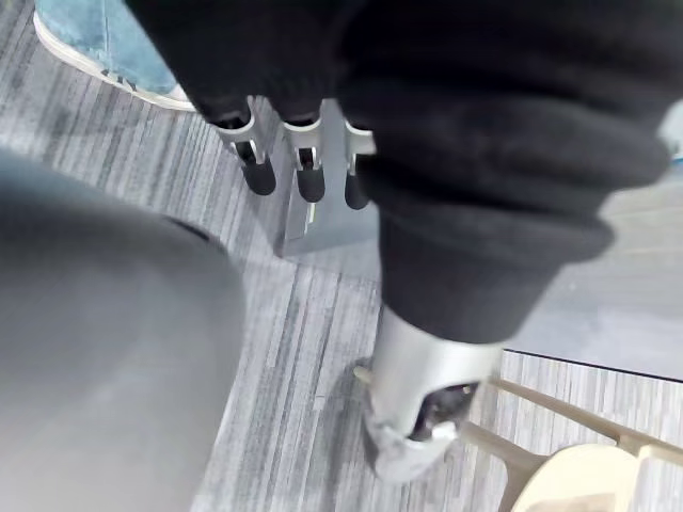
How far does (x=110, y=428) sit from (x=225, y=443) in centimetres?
57.7

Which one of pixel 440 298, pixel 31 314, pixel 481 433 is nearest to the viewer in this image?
pixel 440 298

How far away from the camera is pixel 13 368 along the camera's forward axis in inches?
3.91

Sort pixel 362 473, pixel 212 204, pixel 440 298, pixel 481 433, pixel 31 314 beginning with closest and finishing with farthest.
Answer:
pixel 440 298
pixel 31 314
pixel 481 433
pixel 212 204
pixel 362 473

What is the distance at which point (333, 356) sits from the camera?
0.717 m

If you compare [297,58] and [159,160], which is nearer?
[297,58]

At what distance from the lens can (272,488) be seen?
64.0cm

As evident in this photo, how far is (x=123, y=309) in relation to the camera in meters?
0.124

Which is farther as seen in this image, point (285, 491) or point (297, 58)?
point (285, 491)

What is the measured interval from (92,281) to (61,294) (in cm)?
1.4

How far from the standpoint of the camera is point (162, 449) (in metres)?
0.116

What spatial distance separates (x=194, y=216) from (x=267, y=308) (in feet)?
0.719

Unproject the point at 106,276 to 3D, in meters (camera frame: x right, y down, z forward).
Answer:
(-0.078, 0.003, 0.104)

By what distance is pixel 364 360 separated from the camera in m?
0.756

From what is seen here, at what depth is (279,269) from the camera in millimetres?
661

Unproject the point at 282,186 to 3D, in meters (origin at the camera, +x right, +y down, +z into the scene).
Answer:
(-0.139, -0.167, 0.668)

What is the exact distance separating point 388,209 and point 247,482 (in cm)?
72.5

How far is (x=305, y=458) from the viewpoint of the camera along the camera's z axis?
2.220 feet

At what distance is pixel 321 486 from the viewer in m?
0.692

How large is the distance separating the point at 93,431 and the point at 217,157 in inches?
22.98

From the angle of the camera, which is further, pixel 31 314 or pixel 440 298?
pixel 31 314

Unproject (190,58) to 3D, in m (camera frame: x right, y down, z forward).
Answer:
(-0.034, -0.045, 0.069)

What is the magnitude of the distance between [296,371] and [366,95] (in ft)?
2.207
